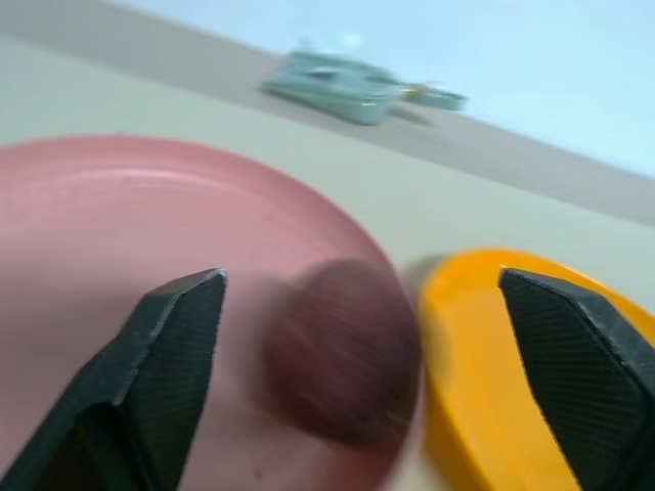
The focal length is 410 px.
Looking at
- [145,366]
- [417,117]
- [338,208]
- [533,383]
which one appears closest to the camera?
[145,366]

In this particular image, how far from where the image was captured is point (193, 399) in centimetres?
7.9

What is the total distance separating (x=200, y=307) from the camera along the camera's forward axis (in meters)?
0.08

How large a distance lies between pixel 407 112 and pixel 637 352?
48.7 centimetres

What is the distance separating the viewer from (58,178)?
0.18 meters

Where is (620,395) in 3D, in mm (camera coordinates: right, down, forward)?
(45, 23, 62)

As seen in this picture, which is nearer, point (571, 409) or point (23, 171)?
point (571, 409)

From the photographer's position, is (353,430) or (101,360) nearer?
(101,360)

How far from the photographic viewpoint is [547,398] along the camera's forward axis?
0.08m

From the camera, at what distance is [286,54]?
50.3cm

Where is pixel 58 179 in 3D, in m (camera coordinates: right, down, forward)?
(-0.124, -0.032, 0.184)

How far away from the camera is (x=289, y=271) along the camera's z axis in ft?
0.65

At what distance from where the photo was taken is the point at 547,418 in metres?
0.08

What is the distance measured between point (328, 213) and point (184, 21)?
388 millimetres

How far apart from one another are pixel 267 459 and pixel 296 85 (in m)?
0.37

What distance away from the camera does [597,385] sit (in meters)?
0.07

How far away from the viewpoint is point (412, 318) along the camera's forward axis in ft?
0.51

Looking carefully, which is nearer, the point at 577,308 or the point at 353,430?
the point at 577,308

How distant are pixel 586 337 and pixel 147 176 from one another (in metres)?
0.21

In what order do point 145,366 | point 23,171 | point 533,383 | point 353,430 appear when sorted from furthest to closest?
point 23,171 → point 353,430 → point 533,383 → point 145,366

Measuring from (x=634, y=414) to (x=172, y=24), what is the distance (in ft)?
1.81

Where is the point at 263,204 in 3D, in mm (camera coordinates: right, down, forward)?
(-36, -25, 228)
